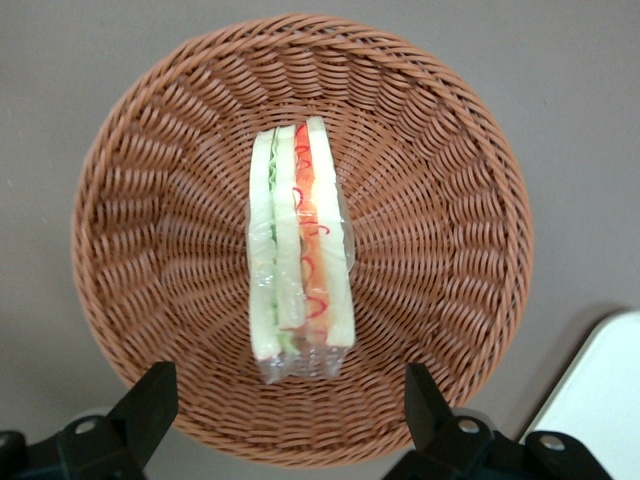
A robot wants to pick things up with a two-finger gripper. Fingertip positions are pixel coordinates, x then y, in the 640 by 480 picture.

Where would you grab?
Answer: [[241, 285], [361, 266]]

